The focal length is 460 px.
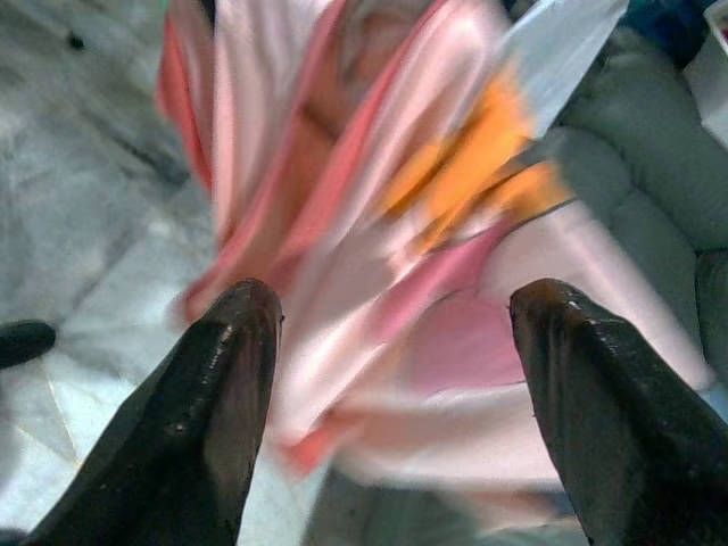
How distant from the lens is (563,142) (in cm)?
93.8

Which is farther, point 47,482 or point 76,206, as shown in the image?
point 76,206

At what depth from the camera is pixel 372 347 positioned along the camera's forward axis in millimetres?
179

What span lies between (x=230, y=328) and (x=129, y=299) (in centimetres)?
83.2

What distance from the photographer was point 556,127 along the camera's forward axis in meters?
0.954

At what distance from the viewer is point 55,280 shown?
76.9 cm

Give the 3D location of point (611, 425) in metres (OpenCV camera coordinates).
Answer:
(0.036, 0.023, 0.065)

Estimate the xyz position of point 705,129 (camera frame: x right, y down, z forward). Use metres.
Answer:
(0.713, -0.287, 0.950)

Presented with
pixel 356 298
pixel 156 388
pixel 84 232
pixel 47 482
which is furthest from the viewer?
pixel 84 232

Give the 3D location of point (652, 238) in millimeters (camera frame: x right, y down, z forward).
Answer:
(592, -59, 934)

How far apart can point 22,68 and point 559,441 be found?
1.160 m

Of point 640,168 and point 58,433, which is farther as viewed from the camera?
point 640,168

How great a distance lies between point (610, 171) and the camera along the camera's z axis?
92.0cm

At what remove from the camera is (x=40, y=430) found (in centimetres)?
68.5

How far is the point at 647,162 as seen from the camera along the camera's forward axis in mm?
947

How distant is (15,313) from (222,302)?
834 millimetres

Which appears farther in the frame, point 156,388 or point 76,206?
point 76,206

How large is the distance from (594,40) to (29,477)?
3.468ft

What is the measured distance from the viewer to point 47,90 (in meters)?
0.906

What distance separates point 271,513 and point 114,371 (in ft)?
1.172

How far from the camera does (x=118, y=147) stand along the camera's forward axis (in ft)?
3.041

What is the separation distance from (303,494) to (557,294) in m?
0.847

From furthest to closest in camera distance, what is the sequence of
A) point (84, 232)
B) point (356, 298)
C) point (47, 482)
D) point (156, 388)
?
point (84, 232)
point (47, 482)
point (356, 298)
point (156, 388)
